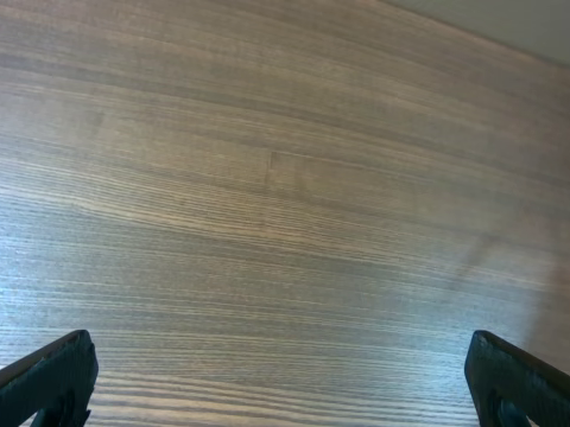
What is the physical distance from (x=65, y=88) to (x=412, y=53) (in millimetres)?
420

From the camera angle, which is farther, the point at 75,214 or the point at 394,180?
the point at 394,180

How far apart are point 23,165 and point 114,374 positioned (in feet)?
0.62

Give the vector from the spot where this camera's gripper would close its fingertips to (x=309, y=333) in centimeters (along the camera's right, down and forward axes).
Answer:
(2.3, 7.3, 24.7)

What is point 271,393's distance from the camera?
0.32 m

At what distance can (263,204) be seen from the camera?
0.37 meters

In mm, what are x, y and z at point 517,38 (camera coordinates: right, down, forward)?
(352, -265, 578)

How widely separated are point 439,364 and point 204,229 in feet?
0.85

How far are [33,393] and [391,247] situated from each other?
363mm

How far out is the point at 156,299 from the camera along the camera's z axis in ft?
1.03

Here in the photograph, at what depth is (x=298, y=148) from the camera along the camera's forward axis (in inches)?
16.05

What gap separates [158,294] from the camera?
12.45 inches

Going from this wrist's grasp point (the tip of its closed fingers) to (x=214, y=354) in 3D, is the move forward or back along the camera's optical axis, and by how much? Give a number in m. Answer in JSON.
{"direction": "forward", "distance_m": 0.218}

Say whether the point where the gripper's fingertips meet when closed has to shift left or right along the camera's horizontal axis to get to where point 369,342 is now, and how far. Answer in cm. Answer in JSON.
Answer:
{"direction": "right", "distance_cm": 8.0}

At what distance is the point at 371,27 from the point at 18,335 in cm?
51.1

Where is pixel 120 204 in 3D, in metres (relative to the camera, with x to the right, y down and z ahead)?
(-0.142, -0.008, 0.333)

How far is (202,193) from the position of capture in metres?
0.36

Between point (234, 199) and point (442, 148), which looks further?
point (442, 148)

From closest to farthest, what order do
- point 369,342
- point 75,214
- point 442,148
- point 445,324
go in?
point 75,214 → point 369,342 → point 445,324 → point 442,148

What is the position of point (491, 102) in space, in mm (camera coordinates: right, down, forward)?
(285, -154, 529)

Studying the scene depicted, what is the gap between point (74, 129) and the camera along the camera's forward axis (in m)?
0.34

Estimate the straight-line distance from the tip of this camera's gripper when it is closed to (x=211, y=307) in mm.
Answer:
242

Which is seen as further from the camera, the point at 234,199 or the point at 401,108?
the point at 401,108

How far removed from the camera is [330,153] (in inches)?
16.48

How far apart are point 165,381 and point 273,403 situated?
8.9 cm

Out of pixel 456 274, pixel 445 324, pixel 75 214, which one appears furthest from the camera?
pixel 456 274

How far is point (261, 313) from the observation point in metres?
0.34
